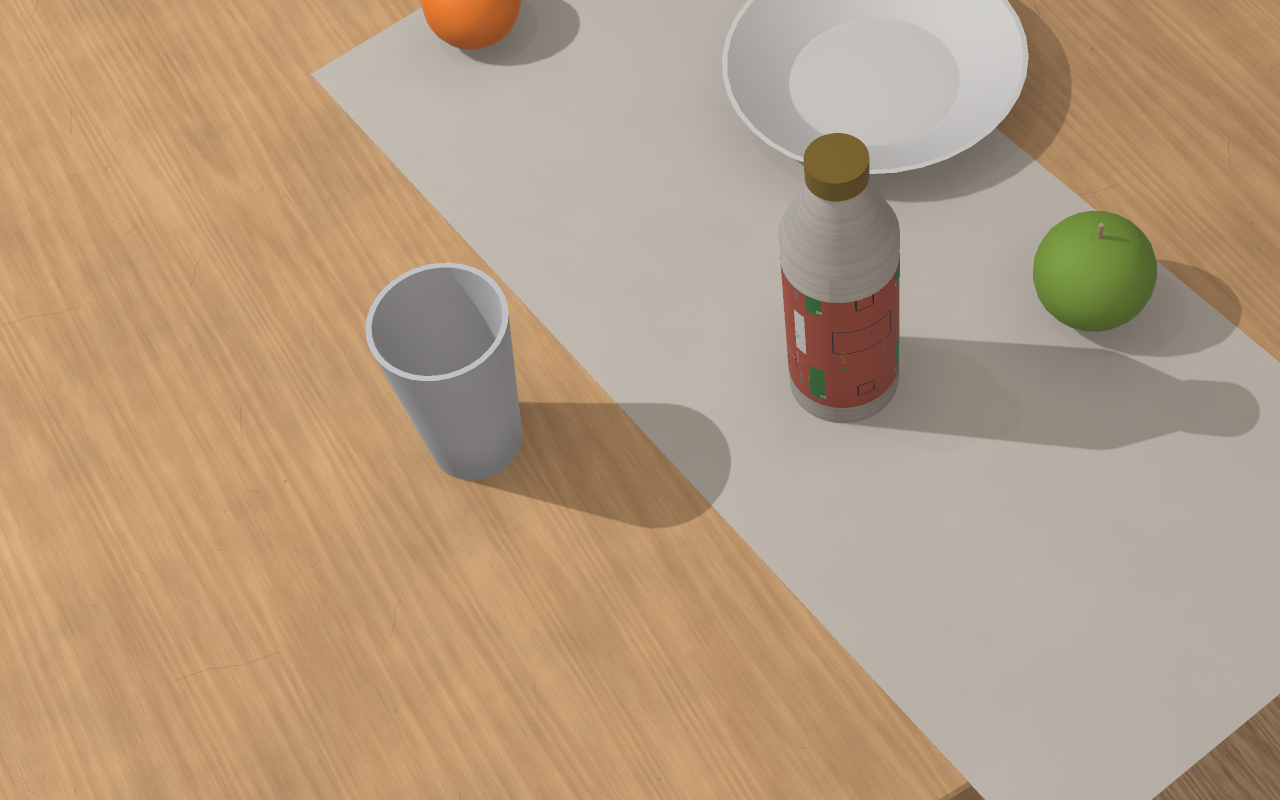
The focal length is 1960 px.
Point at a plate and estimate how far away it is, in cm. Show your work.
Pixel: (876, 74)
Edges: (725, 87), (1022, 87)
Size in the image = 1022 - 725 = 297 px
Real size ≈ 17.0 cm
Distance = focal length * real size / size in the image = 1960 * 17.0 / 297 = 112.2 cm
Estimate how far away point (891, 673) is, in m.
0.954
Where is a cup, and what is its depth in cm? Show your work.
Pixel: (446, 339)
Edges: (387, 379), (514, 365)
Size in the image = sqrt((514 - 387)^2 + (379 - 365)^2) = 128 px
Real size ≈ 6.4 cm
Distance = focal length * real size / size in the image = 1960 * 6.4 / 128 = 98.0 cm
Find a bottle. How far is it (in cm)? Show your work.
Pixel: (841, 285)
Edges: (782, 278), (899, 278)
Size in the image = 899 - 782 = 117 px
Real size ≈ 5.6 cm
Distance = focal length * real size / size in the image = 1960 * 5.6 / 117 = 93.8 cm
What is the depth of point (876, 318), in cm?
96.3
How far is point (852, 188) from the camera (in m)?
0.896
